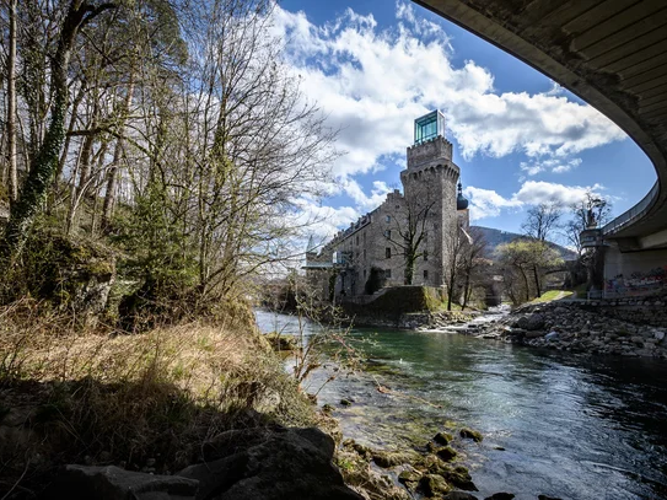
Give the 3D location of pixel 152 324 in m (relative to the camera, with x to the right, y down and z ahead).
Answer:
(-3.07, 1.27, 5.64)

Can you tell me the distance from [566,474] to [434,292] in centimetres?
2546

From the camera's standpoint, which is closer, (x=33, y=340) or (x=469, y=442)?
(x=33, y=340)

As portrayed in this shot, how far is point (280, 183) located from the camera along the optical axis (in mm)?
6721

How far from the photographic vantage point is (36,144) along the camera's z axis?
6066 millimetres

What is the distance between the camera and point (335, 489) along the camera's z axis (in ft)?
8.62

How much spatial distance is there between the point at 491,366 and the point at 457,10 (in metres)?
11.1

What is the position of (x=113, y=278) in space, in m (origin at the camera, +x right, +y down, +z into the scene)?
(-3.60, 0.46, 5.43)

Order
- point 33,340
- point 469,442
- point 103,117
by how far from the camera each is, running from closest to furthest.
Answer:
point 33,340
point 469,442
point 103,117

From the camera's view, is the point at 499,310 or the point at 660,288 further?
the point at 499,310

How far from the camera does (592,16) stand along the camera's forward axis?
319cm

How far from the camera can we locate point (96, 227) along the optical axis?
741cm

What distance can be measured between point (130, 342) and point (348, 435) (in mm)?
3471

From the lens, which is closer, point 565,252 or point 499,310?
point 499,310

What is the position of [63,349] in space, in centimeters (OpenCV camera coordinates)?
(-275, 101, 337)

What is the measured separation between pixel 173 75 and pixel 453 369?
10.8 meters

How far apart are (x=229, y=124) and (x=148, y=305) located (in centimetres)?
375

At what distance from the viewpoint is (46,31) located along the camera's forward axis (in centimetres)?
603

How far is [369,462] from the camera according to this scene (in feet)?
13.7

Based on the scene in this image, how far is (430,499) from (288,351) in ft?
28.1

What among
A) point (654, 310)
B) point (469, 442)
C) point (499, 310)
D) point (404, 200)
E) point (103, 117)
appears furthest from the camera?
point (404, 200)

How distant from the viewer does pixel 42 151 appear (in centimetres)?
504

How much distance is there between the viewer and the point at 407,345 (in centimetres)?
1614
